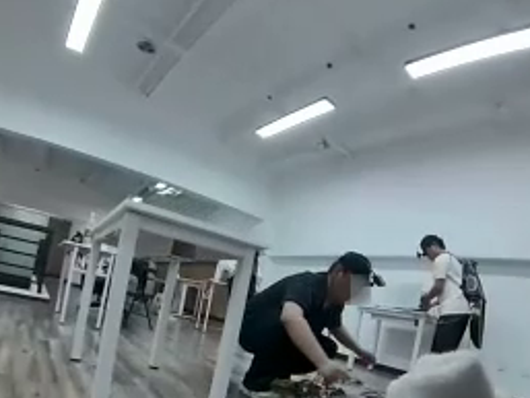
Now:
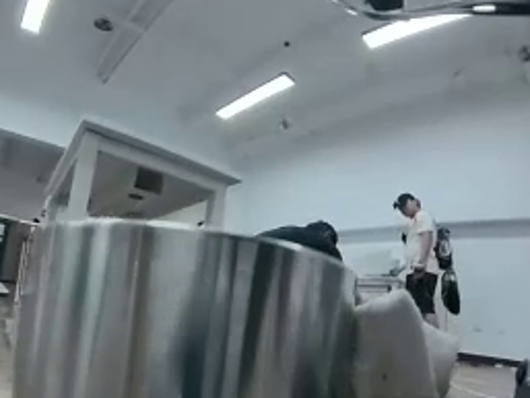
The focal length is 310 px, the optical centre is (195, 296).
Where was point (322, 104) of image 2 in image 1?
[363, 126]
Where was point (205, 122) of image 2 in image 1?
[244, 140]
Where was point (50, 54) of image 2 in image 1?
[92, 71]
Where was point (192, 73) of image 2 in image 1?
[233, 91]
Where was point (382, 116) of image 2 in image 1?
[422, 142]
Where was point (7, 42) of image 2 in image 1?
[51, 58]
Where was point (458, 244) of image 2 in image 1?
[489, 281]
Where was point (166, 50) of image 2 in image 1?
[207, 69]
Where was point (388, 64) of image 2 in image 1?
[430, 91]
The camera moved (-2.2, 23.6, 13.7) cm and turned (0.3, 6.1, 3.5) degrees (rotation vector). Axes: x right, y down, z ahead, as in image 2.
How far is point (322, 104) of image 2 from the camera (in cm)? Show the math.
Match in image 1: (363, 126)
Lens distortion: too large to triangulate
Estimated depth ~ 380.8 cm
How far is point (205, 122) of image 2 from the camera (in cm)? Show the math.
Match in image 1: (244, 140)
Lens distortion: too large to triangulate
Estimated depth ~ 487.0 cm
